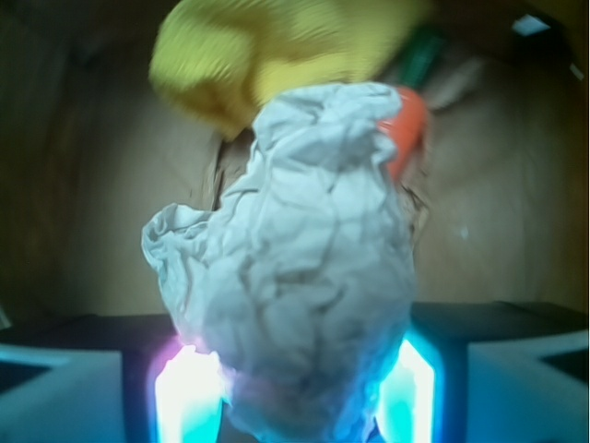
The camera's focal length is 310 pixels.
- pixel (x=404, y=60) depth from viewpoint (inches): 5.7
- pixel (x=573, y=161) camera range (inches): 4.9
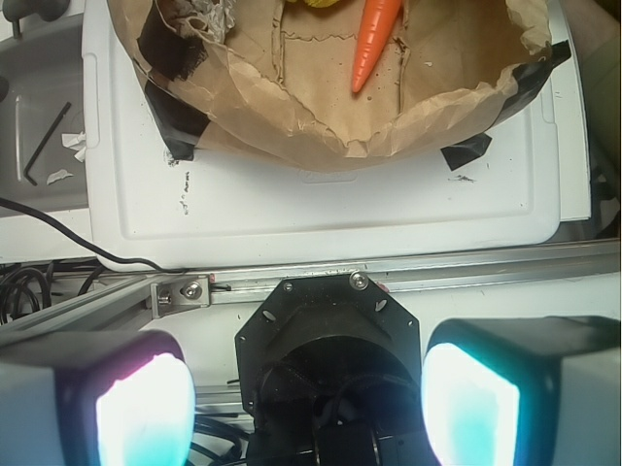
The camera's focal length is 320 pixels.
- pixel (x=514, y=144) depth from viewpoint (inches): 11.6
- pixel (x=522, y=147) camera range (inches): 11.6
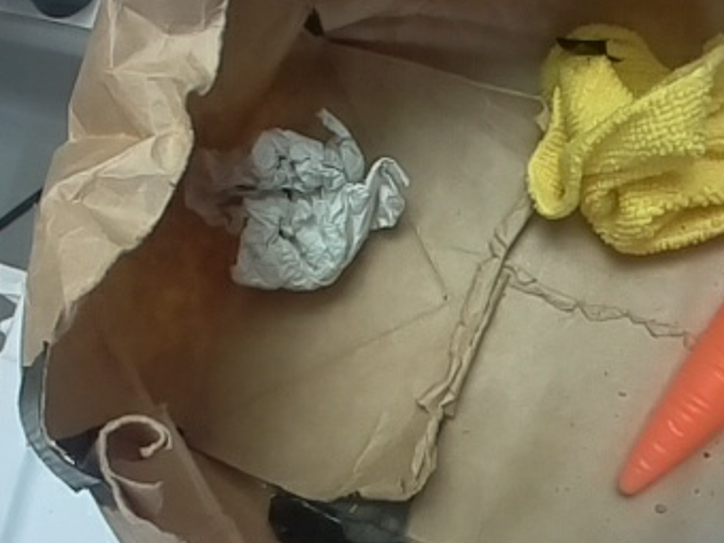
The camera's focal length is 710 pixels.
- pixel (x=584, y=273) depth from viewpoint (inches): 9.8
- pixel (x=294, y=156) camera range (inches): 9.0
